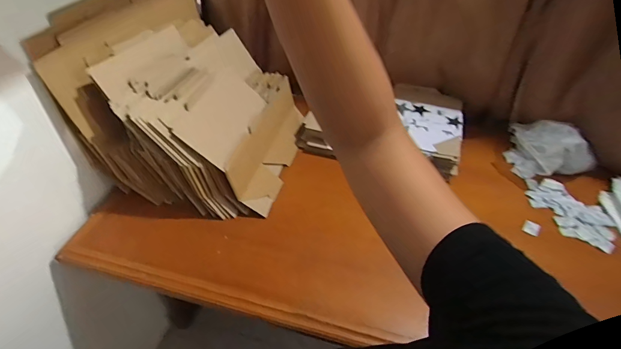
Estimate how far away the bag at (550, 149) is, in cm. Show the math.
Edge pixels: (504, 155), (590, 147)
Physical size ≈ 23.5 cm
Size in pixels = √((590 − 504)² + (155 − 147)²) = 86 px
Focal length ≈ 350 px
Distance = focal length × physical size / size in pixels = 350 × 23.5 / 86 = 95.6 cm
